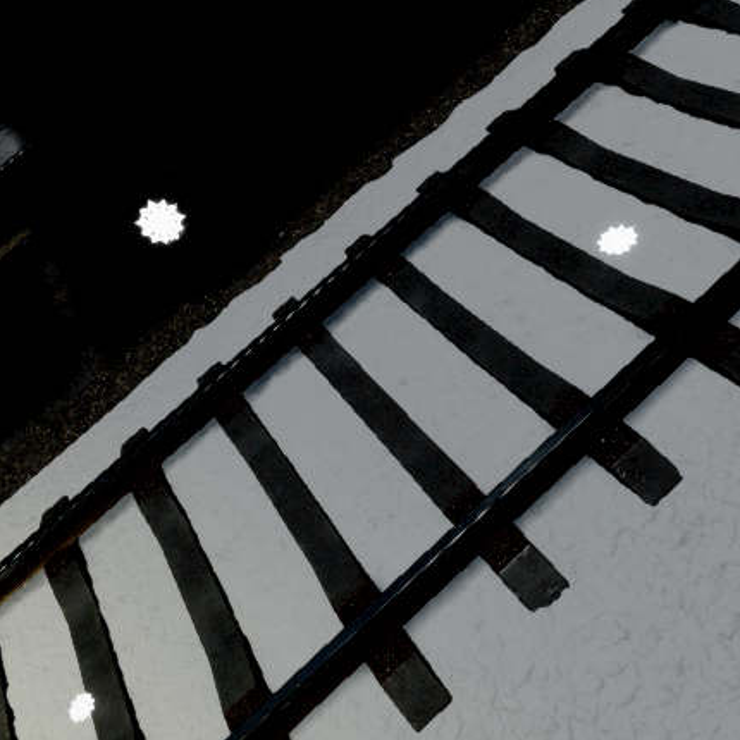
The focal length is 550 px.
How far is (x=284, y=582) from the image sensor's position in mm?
3182

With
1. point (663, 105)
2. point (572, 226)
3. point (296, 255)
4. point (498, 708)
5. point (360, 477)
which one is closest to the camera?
point (498, 708)

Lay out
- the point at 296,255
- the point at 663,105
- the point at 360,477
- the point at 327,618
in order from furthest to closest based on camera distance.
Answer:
the point at 296,255
the point at 663,105
the point at 360,477
the point at 327,618

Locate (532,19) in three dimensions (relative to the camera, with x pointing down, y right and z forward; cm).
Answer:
(-325, 156, 537)

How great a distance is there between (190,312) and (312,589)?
304cm

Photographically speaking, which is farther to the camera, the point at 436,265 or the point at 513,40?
the point at 513,40

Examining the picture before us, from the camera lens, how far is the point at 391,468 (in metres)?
3.25

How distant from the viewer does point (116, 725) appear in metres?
3.10

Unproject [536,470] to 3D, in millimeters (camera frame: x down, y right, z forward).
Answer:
(490, 809, 2548)

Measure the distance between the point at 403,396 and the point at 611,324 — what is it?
133cm

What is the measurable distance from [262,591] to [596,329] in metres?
2.48

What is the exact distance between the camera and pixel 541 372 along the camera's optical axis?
3070mm

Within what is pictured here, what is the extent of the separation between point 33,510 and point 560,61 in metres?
5.63

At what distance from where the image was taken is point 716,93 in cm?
366

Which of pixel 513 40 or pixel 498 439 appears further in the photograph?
pixel 513 40

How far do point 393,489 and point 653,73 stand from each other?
352cm

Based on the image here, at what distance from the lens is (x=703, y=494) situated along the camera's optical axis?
2.39 metres

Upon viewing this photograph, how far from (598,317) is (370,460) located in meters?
1.61

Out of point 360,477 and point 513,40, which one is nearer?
point 360,477

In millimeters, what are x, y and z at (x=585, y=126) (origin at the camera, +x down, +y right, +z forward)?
(-1785, 1617, 4108)

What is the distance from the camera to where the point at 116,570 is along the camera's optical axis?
12.4 ft

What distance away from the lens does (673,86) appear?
3872mm

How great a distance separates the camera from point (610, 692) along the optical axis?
2.16m
